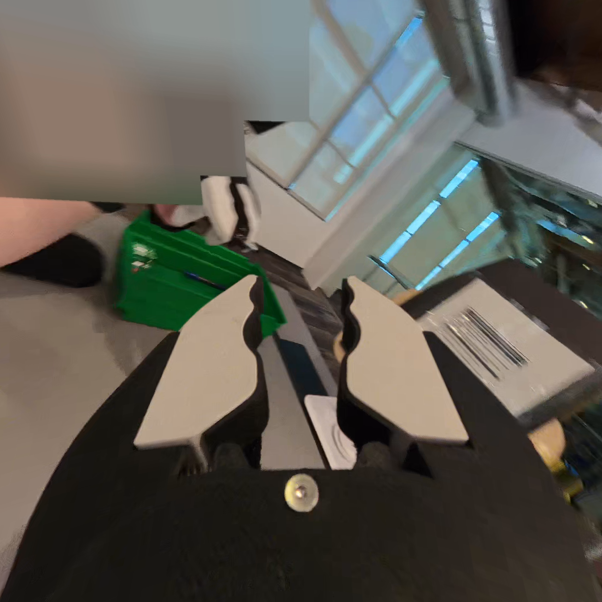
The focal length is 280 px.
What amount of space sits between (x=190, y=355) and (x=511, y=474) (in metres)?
0.082

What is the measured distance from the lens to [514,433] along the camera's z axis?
0.208 ft

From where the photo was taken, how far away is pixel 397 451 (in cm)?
6.5

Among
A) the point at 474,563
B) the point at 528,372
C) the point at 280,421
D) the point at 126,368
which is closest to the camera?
the point at 474,563

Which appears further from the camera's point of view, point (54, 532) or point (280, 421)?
point (280, 421)

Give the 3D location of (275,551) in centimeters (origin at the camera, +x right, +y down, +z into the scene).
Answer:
(-0.4, 3.8, 4.4)

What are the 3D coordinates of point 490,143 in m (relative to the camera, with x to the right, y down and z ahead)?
(1.959, -1.628, 2.852)

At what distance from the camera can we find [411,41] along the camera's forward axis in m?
2.705

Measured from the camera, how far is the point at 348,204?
3.640m

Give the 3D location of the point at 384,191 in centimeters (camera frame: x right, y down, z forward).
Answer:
(103.6, -136.4, 346.3)

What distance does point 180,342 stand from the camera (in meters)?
0.090

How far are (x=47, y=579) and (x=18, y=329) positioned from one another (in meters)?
0.419

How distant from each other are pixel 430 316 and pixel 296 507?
555 mm

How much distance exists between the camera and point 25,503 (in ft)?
0.828

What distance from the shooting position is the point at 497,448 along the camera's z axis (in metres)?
0.061

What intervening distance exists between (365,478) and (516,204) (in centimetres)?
522.9

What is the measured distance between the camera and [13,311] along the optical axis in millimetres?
356

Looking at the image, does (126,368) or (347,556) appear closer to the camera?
(347,556)

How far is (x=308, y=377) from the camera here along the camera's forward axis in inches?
27.57

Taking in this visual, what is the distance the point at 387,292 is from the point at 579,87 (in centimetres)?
308.1

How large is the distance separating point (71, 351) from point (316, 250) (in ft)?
12.099

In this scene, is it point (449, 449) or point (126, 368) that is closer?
point (449, 449)

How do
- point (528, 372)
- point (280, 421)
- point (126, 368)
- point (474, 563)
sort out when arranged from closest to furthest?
1. point (474, 563)
2. point (126, 368)
3. point (528, 372)
4. point (280, 421)
